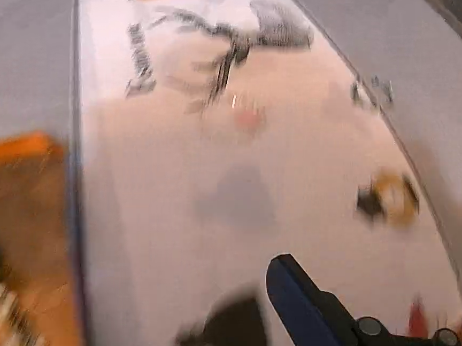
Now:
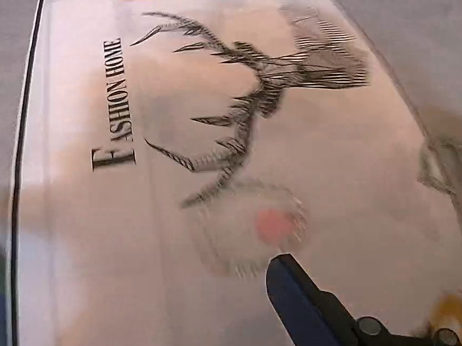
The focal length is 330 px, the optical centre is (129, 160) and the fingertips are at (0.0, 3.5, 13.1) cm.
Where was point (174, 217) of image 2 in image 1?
[181, 118]
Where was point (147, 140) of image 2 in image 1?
[162, 78]
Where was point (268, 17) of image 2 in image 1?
[240, 8]
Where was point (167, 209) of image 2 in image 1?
[177, 114]
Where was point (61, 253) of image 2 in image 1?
[111, 141]
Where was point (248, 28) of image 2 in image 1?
[226, 15]
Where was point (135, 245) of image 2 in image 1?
[158, 133]
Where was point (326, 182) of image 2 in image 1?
[279, 99]
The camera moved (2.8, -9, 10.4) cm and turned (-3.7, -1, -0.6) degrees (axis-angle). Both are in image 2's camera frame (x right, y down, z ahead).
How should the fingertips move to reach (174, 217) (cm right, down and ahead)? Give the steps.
In image 1: (181, 118)
Lens distortion: small
Corrected for the turn = (181, 118) rotated by (3.7, 1, 0.6) degrees = (188, 97)
Parallax in y = 97 − 217 = -120 px
Pixels from centre = 97 − 160 = -63 px
Depth = (focal length × move down − pixels from centre × move ahead) ÷ parallax = (330 × (-9) − (-63) × 10.4) ÷ (-120) = (-2970 − (-655.2)) ÷ (-120) = -2314.8 ÷ (-120) = 19.3 cm
Right of the camera = (x − centre x) × depth ÷ focal length = (174 − 129) × 19.3 ÷ 330 = 2.6 cm
Down from the camera = (y − centre y) × depth ÷ focal length = (217 − 160) × 19.3 ÷ 330 = 3.3 cm
From the fingertips = (right, down, depth) − fingertips = (2.6, 3.3, 19.3) − (0.0, 3.5, 13.1) = (2.6, -0.2, 6.2) cm
Would closing now pinch that exact spot? no
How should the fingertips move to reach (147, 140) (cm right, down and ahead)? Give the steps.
In image 1: (162, 78)
Lens distortion: small
Corrected for the turn = (162, 78) rotated by (3.7, 1, 0.6) degrees = (169, 55)
Parallax in y = 55 − 140 = -85 px
Pixels from centre = 55 − 160 = -105 px
Depth = (focal length × move down − pixels from centre × move ahead) ÷ parallax = (330 × (-9) − (-105) × 10.4) ÷ (-85) = (-2970 − (-1092)) ÷ (-85) = -1878 ÷ (-85) = 22.1 cm
Right of the camera = (x − centre x) × depth ÷ focal length = (147 − 129) × 22.1 ÷ 330 = 1.2 cm
Down from the camera = (y − centre y) × depth ÷ focal length = (140 − 160) × 22.1 ÷ 330 = -1.3 cm
From the fingertips = (right, down, depth) − fingertips = (1.2, -1.3, 22.1) − (0.0, 3.5, 13.1) = (1.2, -4.8, 9.0) cm
Would closing now pinch that exact spot? no
